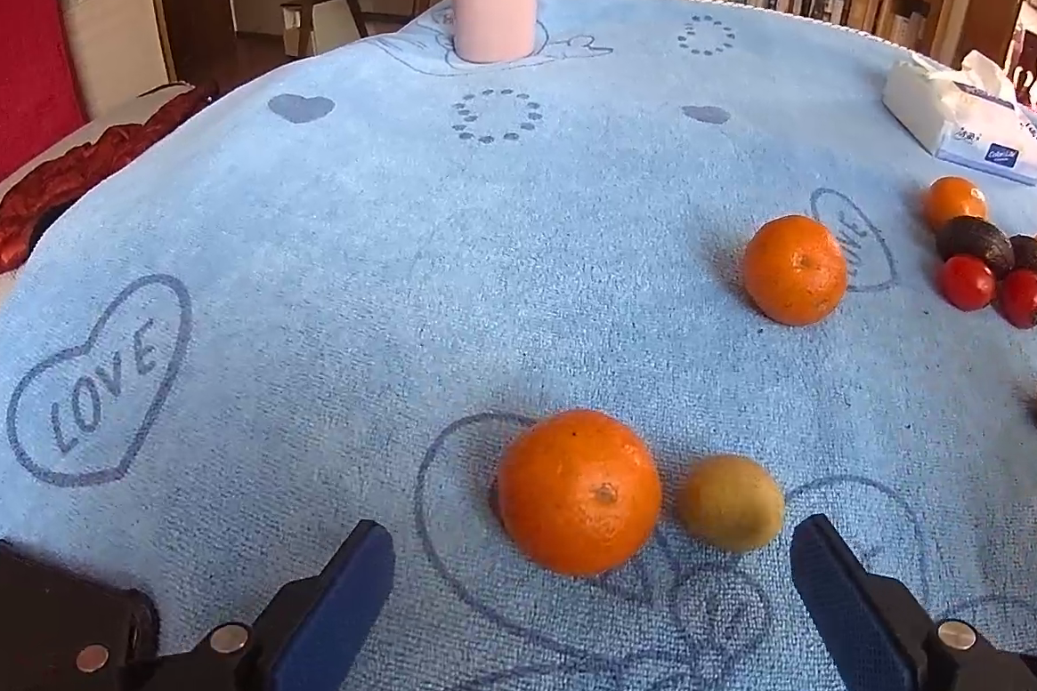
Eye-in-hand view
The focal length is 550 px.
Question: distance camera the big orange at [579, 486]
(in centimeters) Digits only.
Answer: 11.6

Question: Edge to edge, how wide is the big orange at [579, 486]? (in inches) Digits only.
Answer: 1.5

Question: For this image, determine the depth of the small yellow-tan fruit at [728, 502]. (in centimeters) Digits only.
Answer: 12.6

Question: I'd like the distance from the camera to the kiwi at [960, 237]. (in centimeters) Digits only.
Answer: 21.2

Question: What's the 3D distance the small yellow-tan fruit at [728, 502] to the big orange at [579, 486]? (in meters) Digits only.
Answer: 0.037

